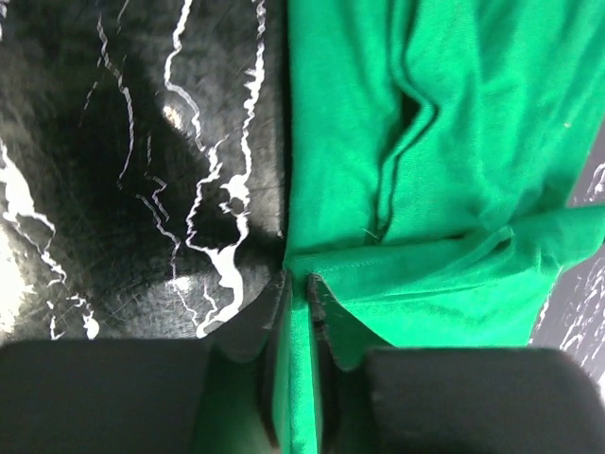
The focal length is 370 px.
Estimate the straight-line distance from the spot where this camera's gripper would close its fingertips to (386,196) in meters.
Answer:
0.051

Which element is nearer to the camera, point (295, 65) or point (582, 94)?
point (295, 65)

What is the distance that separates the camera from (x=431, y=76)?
0.141 metres

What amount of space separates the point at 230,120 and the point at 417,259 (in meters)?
0.106

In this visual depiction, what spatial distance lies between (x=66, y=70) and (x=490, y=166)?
177 mm

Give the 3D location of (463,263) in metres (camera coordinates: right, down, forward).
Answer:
(0.080, 0.016, 0.183)

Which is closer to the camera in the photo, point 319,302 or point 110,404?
point 110,404

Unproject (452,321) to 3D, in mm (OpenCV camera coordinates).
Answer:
(88, 54, 217)

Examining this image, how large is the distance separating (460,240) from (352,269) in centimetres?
6.4

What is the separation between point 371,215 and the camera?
16.2cm

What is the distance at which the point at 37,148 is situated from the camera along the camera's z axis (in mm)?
99

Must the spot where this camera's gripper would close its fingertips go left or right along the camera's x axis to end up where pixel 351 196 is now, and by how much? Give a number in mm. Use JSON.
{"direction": "right", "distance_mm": 21}

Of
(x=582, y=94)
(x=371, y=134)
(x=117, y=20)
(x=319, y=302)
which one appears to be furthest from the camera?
(x=582, y=94)

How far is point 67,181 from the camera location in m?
0.106

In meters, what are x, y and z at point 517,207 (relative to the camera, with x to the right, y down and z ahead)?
(0.123, -0.013, 0.210)

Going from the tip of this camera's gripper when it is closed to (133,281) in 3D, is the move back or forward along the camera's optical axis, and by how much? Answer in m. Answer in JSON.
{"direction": "back", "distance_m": 0.020}

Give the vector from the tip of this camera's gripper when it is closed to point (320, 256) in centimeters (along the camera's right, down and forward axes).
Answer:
(0.9, -0.8, 0.8)

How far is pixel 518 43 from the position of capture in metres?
0.155

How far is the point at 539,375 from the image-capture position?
33mm

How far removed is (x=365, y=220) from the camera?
16.2 centimetres

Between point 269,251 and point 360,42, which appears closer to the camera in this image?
point 360,42

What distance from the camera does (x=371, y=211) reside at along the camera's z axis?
0.161 m

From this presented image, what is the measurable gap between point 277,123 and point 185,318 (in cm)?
8.4

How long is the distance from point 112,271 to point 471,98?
0.156 m

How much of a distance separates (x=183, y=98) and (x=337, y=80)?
53 mm

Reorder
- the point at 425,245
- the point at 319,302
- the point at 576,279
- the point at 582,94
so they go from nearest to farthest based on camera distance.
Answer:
1. the point at 319,302
2. the point at 425,245
3. the point at 582,94
4. the point at 576,279

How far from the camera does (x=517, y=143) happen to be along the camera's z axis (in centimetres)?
18.8
